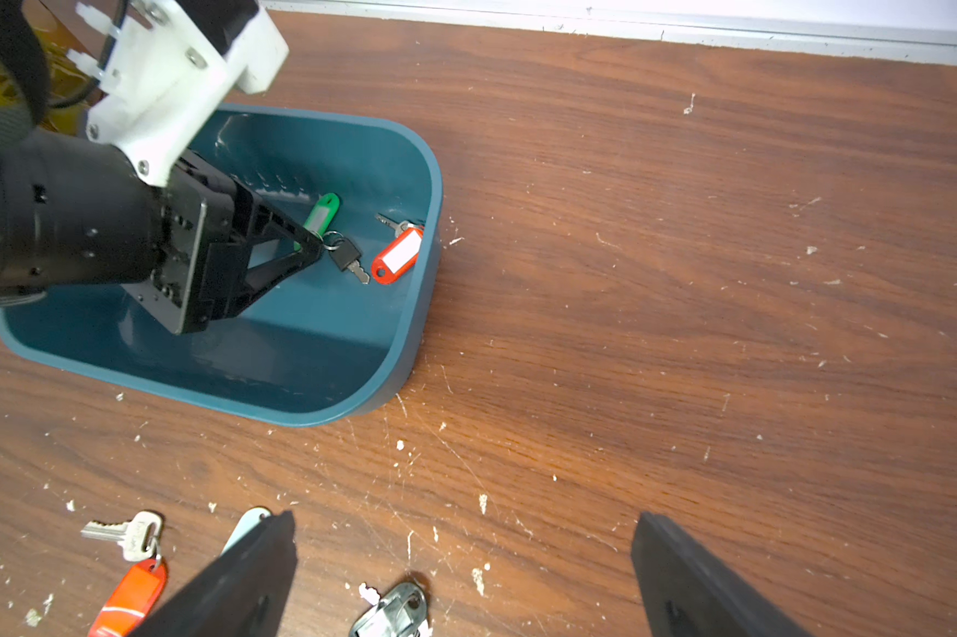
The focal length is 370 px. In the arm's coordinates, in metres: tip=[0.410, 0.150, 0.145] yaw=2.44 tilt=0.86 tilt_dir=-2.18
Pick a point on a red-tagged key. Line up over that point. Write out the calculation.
Red-tagged key: at (129, 605)
Spot straight below the gripper: (470, 511)
Error right in the image ~ -0.199 m
Error up in the image ~ -0.049 m
Image right, in the arm's axes = (cos(yaw), sin(yaw)) = (cos(2.44), sin(2.44)) = (-0.764, 0.645)
Image up, in the arm's axes = (-sin(yaw), cos(yaw)) = (-0.645, -0.764)
Move = error right * image right + error up * image up = -0.199 * (-0.764, 0.645) + (-0.049) * (-0.645, -0.764) = (0.184, -0.091) m
New position = tip + move = (0.410, 0.150) + (0.184, -0.091) = (0.594, 0.059) m
Distance to move = sqrt(0.184**2 + (-0.091)**2) = 0.205 m
Already lined up (within 0.02 m)? 0.205 >= 0.02, so no
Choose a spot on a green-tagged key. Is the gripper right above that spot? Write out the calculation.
Green-tagged key: at (325, 208)
Spot straight below the gripper: (470, 511)
Error right in the image ~ -0.103 m
Error up in the image ~ 0.190 m
Image right, in the arm's axes = (cos(yaw), sin(yaw)) = (cos(2.44), sin(2.44)) = (-0.764, 0.645)
Image up, in the arm's axes = (-sin(yaw), cos(yaw)) = (-0.645, -0.764)
Move = error right * image right + error up * image up = -0.103 * (-0.764, 0.645) + 0.190 * (-0.645, -0.764) = (-0.044, -0.212) m
New position = tip + move = (0.410, 0.150) + (-0.044, -0.212) = (0.366, -0.062) m
Distance to move = sqrt((-0.044)**2 + (-0.212)**2) = 0.217 m
Lined up (within 0.02 m)? 0.217 >= 0.02, so no
